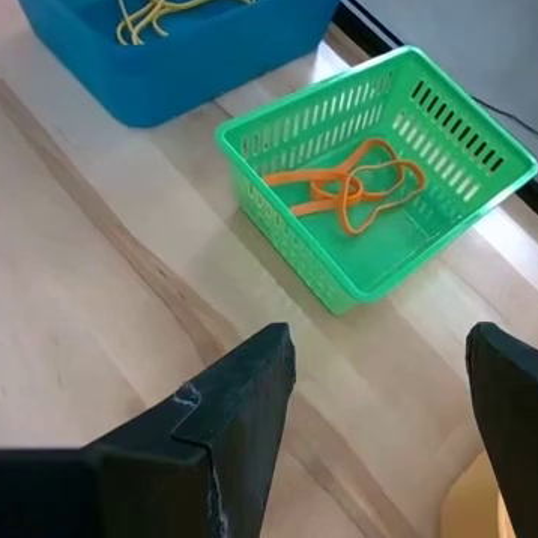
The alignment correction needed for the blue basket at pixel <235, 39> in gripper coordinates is 72 millimetres to the left and 77 millimetres up.
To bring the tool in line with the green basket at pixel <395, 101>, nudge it right.
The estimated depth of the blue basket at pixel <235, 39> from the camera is 281 millimetres.
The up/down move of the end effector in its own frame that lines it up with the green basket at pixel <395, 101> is 42 millimetres up.
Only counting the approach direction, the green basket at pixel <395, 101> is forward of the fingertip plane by 243 millimetres.
